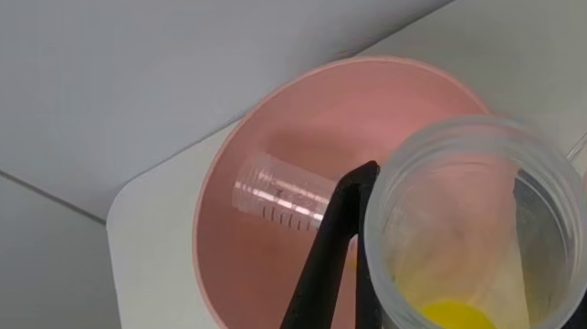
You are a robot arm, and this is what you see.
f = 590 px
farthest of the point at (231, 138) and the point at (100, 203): the point at (100, 203)
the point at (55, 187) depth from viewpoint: 0.404 m
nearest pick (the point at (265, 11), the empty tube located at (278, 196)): the empty tube located at (278, 196)
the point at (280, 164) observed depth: 0.304 m
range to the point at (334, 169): 0.324 m
